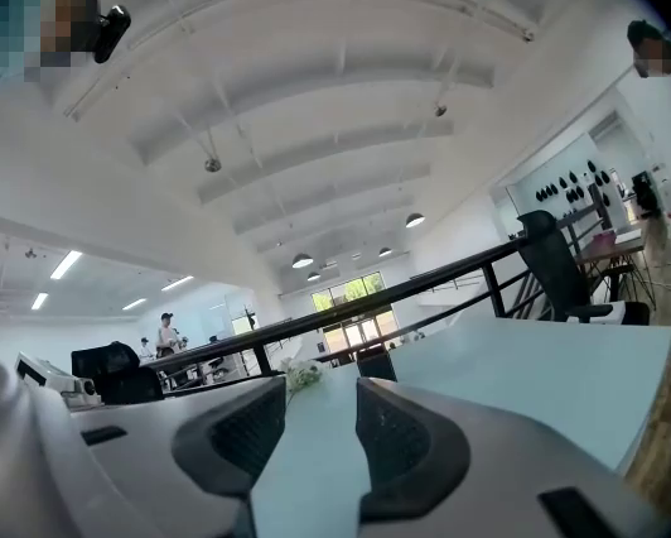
### Estimate the distance from the camera to the spot at (x=168, y=225). (Unit: cm) Roughly is fine. Say it as you would aloud.
Two hundred twenty-nine centimetres.

### Estimate the distance from the camera to the holder at (x=377, y=363). (Unit: cm) Roughly is fine. Say it as you would aloud.
Forty-six centimetres.

### Estimate the distance from the camera to the spot at (x=230, y=159). (Unit: cm) Roughly is fine. Say it as you would aloud.
Two hundred seventy-eight centimetres.

### Estimate the distance from the camera to the spot at (x=358, y=150). (Unit: cm) Roughly is fine. Say it as you would aloud.
Three hundred seventy-five centimetres.

### Estimate the distance from the camera to the spot at (x=207, y=277). (Unit: cm) Roughly is fine. Say it as you would aloud.
Three hundred sixteen centimetres.

### Estimate the distance from the camera to the spot at (x=285, y=126). (Unit: cm) Roughly is fine. Say it as you would aloud.
Two hundred seventy-two centimetres.

### How far off is the holder at (x=377, y=363) from the spot at (x=207, y=277)? (Unit: cm) Roughly is fine. Say it as you would aloud.
Three hundred seventy-one centimetres.

